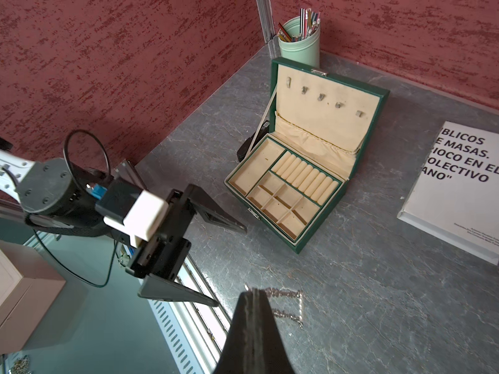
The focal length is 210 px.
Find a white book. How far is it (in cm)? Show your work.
Pixel: (470, 202)
Edge pixels: (454, 245), (490, 132)
Span in the image = sqrt((490 - 454)^2 + (245 - 132)^2) = 119 px
Physical span: about 22.4 cm
Depth = focal length * physical span / span in the image = 210 * 22.4 / 119 = 39.5 cm
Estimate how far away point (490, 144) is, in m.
0.403
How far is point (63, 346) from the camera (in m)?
0.511
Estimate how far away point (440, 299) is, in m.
0.363
